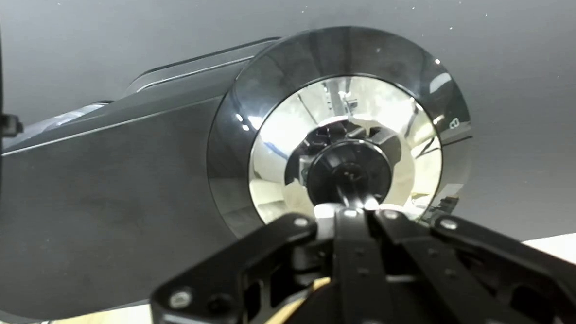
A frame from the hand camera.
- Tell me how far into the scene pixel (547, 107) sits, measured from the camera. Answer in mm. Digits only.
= 498
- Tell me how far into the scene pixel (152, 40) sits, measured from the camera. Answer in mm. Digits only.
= 437
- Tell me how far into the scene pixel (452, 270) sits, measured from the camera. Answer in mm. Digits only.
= 92
